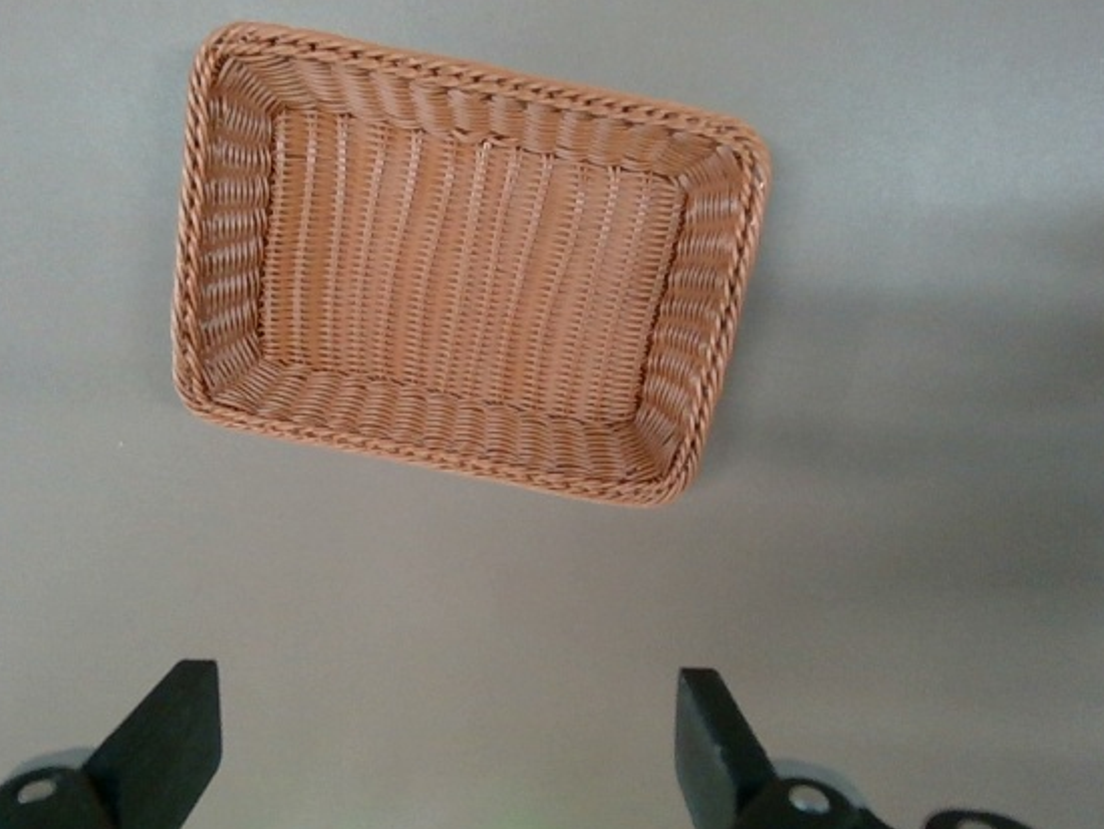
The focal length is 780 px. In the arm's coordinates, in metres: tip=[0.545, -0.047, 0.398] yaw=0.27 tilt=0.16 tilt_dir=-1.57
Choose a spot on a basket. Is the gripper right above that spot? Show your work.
Basket: at (454, 265)
Where the gripper would land: (506, 368)
Offset right in the picture ~ -0.034 m
Offset up in the picture ~ 0.072 m
Picture right, in the arm's axes = (cos(yaw), sin(yaw)) = (cos(0.27), sin(0.27)) = (0.964, 0.267)
Picture up, in the arm's axes = (-sin(yaw), cos(yaw)) = (-0.267, 0.964)
Move = offset right * picture right + offset up * picture up = -0.034 * (0.964, 0.267) + 0.072 * (-0.267, 0.964) = (-0.052, 0.060) m
New position = tip + move = (0.545, -0.047) + (-0.052, 0.060) = (0.493, 0.013) m
Distance to move = sqrt((-0.052)**2 + 0.060**2) = 0.079 m
Lined up (within 0.02 m)? 0.079 >= 0.02, so no
